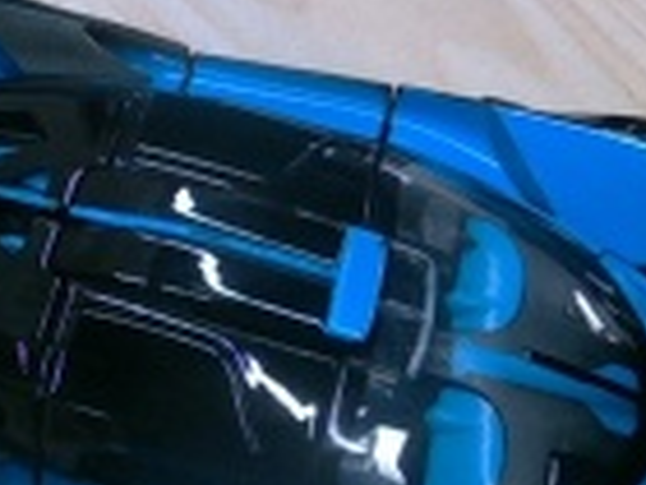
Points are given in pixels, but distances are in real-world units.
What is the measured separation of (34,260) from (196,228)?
0.016 metres

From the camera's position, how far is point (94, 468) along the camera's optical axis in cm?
9.4

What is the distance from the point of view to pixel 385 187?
10.7 cm

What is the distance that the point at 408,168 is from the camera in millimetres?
112

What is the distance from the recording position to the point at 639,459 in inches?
4.09

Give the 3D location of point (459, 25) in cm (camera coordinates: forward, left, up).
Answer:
(15.5, -2.0, 3.3)

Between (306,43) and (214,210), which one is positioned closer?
(214,210)

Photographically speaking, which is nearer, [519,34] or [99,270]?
[99,270]

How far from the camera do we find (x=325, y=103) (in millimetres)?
118

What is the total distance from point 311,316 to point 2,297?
30 mm

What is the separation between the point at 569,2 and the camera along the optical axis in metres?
0.159

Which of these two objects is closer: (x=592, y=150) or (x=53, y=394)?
(x=53, y=394)

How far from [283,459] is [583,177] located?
47mm

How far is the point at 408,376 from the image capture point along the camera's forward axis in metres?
0.099

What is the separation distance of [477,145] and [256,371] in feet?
0.133

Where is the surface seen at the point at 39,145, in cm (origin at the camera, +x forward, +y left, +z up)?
(10.2, 3.0, 1.0)

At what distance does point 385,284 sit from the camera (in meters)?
0.098

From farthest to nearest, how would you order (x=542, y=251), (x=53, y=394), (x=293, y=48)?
(x=293, y=48), (x=542, y=251), (x=53, y=394)

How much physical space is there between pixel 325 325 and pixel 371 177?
0.76 inches

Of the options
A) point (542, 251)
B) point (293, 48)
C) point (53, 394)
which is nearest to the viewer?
point (53, 394)

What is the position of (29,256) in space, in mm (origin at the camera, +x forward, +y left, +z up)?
(95, 29, -1)

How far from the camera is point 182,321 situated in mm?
93
